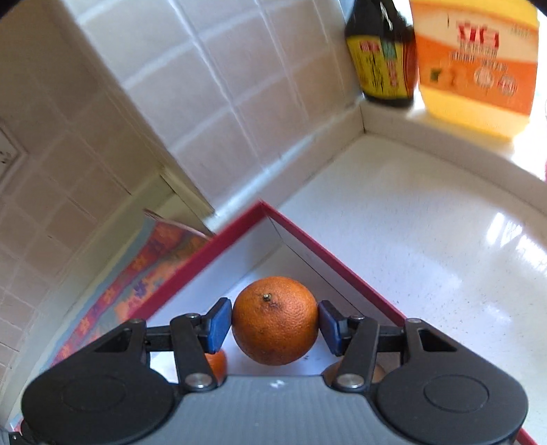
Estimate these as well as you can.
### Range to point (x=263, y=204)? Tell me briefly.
22.0 centimeters, roughly.

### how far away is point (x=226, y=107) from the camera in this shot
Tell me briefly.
Somewhere near 22.5 centimeters.

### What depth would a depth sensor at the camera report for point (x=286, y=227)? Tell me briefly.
Somewhere near 21.1 centimeters.

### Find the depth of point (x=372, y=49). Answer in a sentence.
I'd say 23.4 centimeters.

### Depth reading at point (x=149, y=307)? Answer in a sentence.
Its depth is about 20.5 centimeters.

